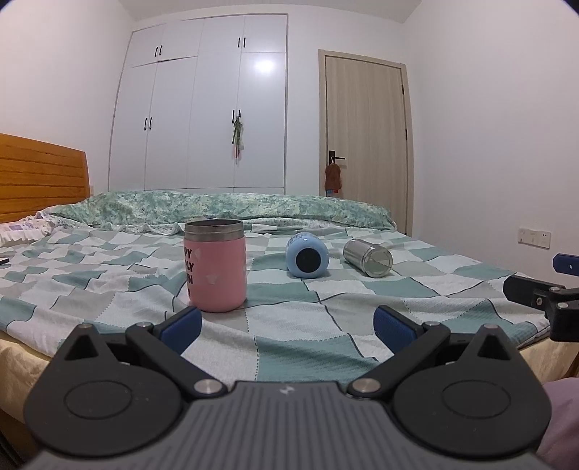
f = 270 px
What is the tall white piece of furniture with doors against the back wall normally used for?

It is normally used for storing clothes and other belongings.

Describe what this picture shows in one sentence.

Black gripper parts are in front of a bed with a striped cover, on which a pink cylinder, a blue object and a grey object rest, with tall white cupboards and a wooden door behind.

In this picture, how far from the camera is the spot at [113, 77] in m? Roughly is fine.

roughly 1.9 meters

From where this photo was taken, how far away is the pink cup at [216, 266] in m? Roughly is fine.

roughly 0.3 meters

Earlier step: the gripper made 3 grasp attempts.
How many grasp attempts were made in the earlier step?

The gripper made 3 grasp attempts.

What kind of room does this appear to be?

A bedroom

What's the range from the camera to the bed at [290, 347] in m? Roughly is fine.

roughly 0.2 meters

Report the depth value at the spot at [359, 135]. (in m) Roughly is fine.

roughly 2.3 meters

